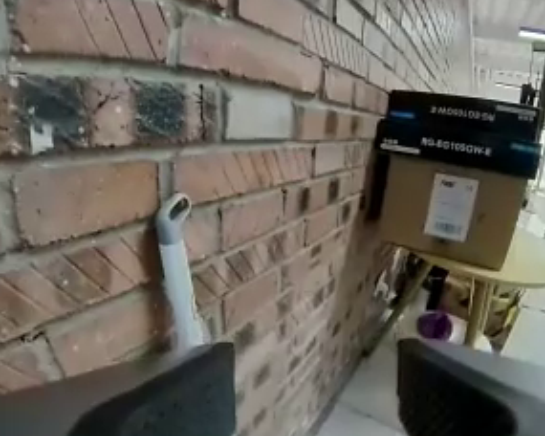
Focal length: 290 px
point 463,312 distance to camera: 119.0 centimeters
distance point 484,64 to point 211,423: 597.8 centimeters
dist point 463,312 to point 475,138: 106.2 centimeters
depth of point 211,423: 8.0 centimeters
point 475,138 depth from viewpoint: 49.9 centimeters
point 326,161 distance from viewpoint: 46.7 centimeters
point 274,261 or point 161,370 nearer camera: point 161,370
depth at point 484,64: 385.5 centimeters
